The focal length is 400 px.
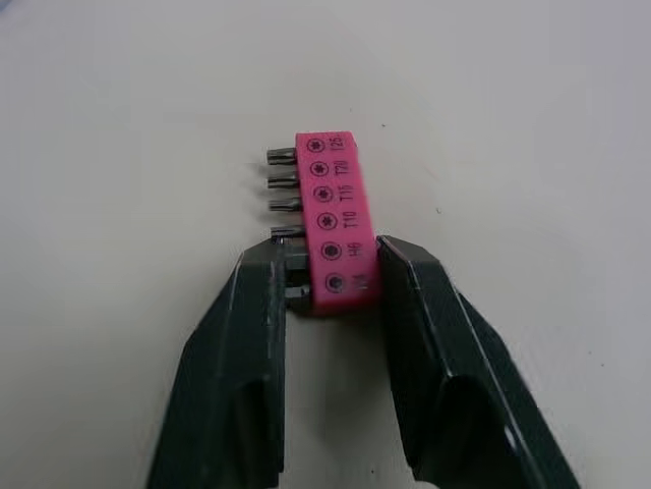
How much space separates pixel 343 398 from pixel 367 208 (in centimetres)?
4.4

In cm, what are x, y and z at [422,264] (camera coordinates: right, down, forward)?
(1.8, 0.4, 7.3)

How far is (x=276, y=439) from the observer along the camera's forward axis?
64 mm

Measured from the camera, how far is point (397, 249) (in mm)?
83

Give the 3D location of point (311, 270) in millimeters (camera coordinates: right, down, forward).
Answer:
(-3, 6, 89)

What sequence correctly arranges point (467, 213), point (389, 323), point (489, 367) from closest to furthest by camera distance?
point (489, 367), point (389, 323), point (467, 213)

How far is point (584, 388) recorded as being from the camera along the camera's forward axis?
0.319 ft

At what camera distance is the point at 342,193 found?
0.097 m

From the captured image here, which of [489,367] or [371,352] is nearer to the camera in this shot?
[489,367]

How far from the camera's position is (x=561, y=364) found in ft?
0.327

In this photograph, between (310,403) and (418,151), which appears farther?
(418,151)

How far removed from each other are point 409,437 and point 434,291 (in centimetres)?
2.6

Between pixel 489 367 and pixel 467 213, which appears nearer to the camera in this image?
pixel 489 367

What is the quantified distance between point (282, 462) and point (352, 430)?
22 millimetres

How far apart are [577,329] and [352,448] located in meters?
0.067

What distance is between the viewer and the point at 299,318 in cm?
9.5

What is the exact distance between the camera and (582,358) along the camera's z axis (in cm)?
10.1

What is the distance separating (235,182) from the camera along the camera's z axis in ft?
0.384

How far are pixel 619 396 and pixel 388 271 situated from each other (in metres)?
0.069

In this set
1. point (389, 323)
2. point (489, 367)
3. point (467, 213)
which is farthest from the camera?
point (467, 213)

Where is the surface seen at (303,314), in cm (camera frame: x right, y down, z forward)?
(-0.5, 1.6, 9.5)

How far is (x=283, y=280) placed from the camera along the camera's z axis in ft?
0.254

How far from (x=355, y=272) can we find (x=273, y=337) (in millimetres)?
31
